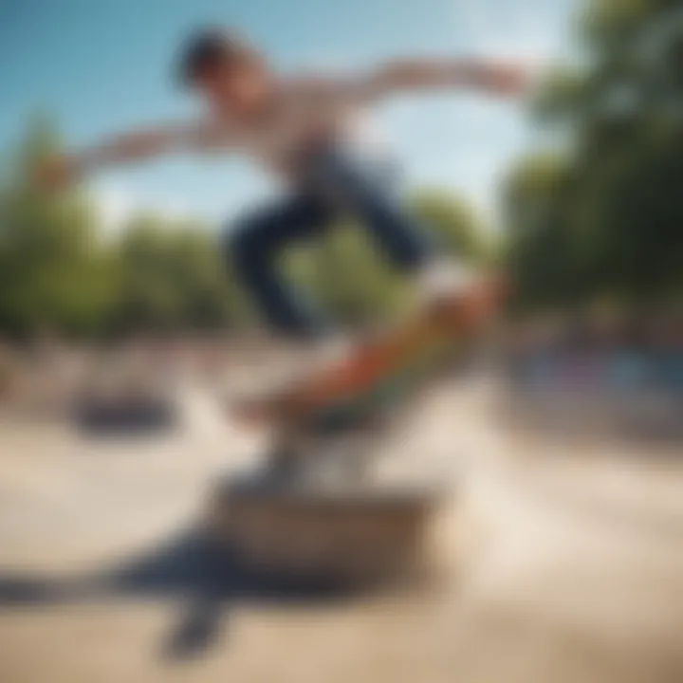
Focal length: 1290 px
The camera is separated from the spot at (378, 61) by 3.6 m.
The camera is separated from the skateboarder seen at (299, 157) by 3.6 m.
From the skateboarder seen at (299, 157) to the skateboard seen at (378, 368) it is 0.6 m.
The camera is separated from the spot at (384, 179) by 3.6 m.
